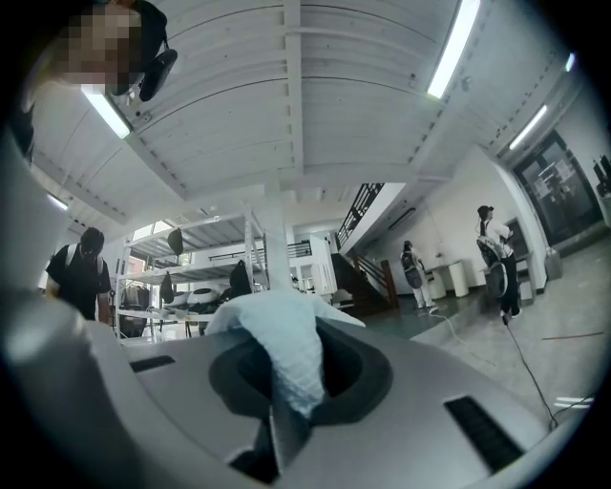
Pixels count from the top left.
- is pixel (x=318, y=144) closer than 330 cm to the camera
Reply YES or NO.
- YES
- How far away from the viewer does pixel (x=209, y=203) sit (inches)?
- About 79 in.
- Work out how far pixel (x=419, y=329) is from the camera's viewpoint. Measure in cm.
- That's 155 cm.
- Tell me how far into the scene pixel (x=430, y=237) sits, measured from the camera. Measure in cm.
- Depth: 308 cm.
